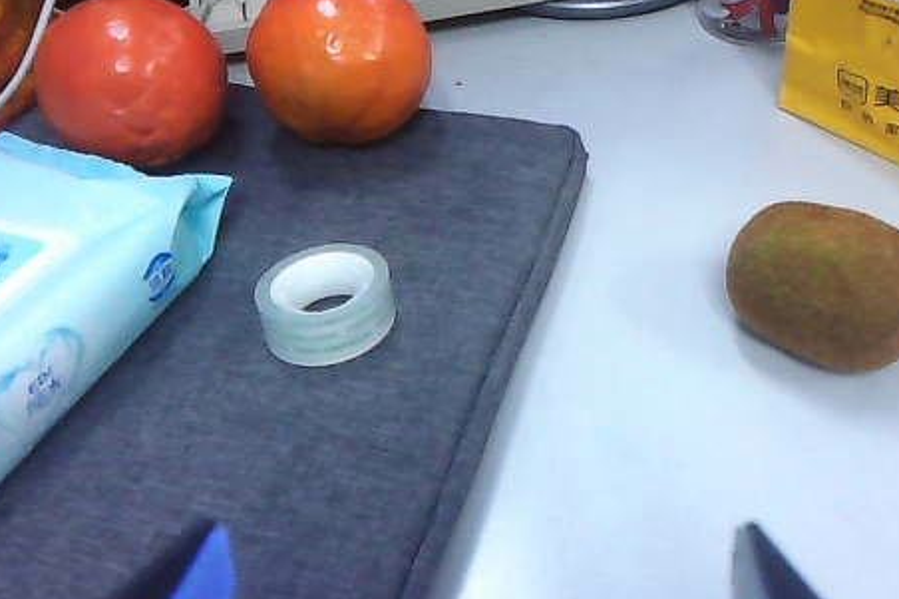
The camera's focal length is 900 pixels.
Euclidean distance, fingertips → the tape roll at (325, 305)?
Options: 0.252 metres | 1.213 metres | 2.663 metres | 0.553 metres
0.252 metres
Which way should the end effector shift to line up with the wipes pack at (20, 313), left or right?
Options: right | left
left
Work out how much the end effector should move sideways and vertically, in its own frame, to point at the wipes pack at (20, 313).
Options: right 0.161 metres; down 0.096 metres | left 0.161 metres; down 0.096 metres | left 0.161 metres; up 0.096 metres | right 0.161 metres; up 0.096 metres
left 0.161 metres; down 0.096 metres
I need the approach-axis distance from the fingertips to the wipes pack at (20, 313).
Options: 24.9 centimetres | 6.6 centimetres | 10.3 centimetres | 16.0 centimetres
16.0 centimetres
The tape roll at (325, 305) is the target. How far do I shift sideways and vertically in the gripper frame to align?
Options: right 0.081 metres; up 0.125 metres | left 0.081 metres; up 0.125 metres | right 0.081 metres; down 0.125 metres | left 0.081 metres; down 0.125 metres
left 0.081 metres; down 0.125 metres
